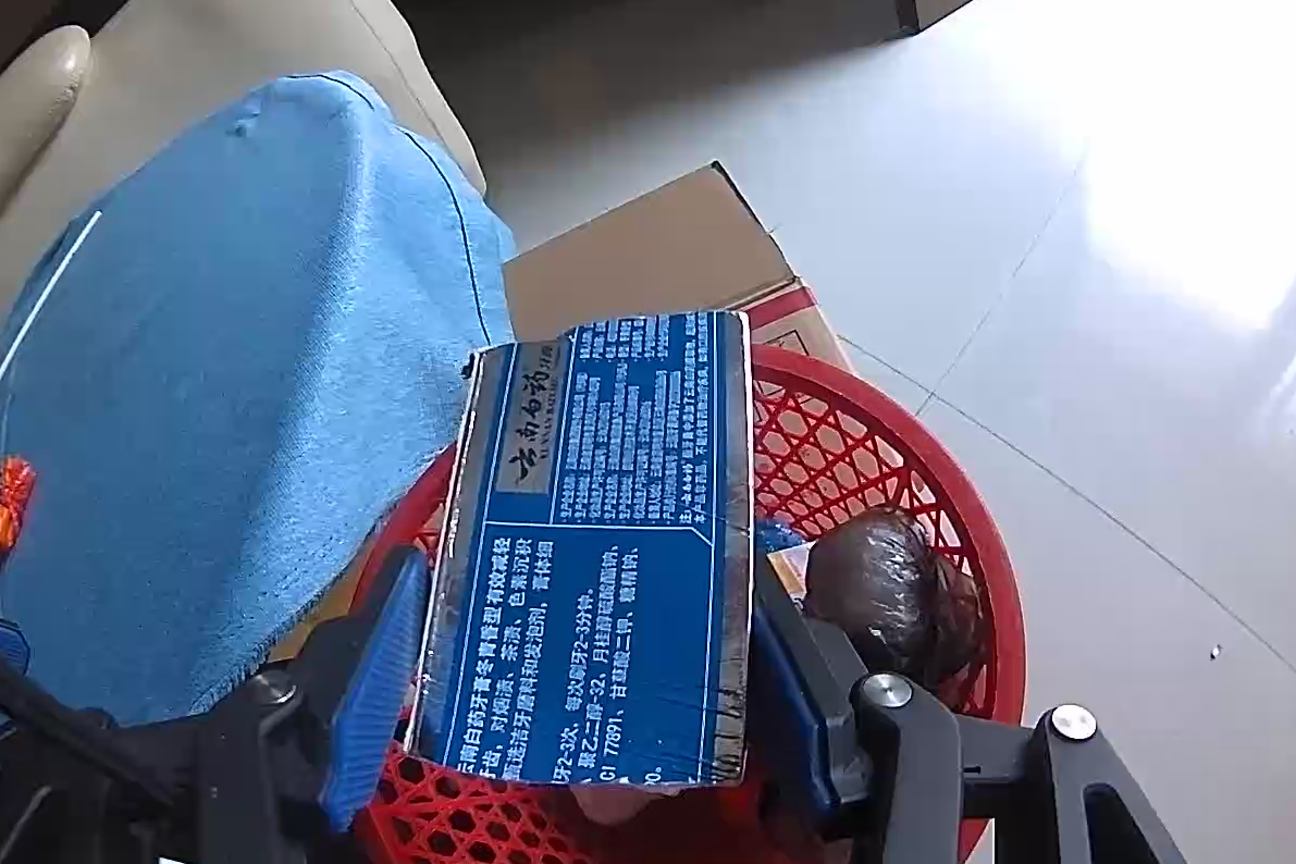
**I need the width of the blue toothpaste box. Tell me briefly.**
5.3 cm

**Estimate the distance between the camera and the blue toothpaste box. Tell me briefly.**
Maybe 11.0 cm.

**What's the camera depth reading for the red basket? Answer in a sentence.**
It's 20.7 cm away.

